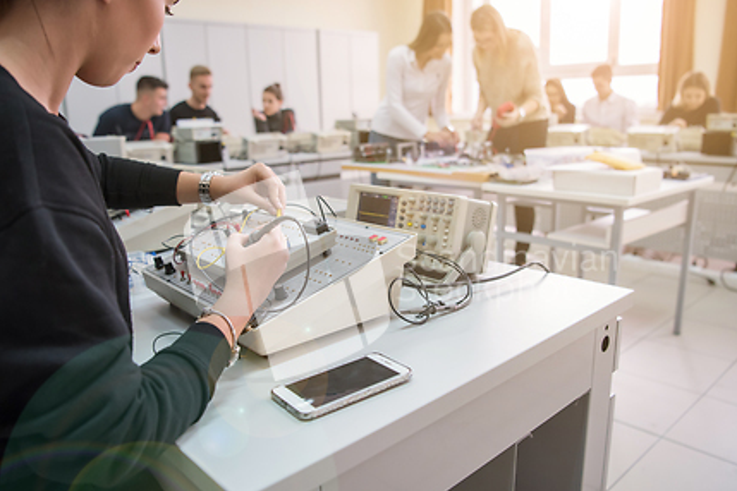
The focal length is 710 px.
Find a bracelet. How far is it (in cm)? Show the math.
Location: (232, 333)
Edge pixels: (210, 306), (237, 359)
Size in the image = √((237 - 210)² + (359 - 306)²) = 59 px
Real size ≈ 5.7 cm
Depth = focal length × real size / size in the image = 710 × 5.7 / 59 = 68.6 cm
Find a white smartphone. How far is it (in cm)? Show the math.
Location: (341, 385)
Edge pixels: (275, 400), (411, 369)
Size in the image = √((411 - 275)² + (400 - 369)²) = 139 px
Real size ≈ 13.3 cm
Depth = focal length × real size / size in the image = 710 × 13.3 / 139 = 67.9 cm
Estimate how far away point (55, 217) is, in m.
0.527
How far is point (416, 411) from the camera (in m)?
0.647
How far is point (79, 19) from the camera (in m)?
0.590
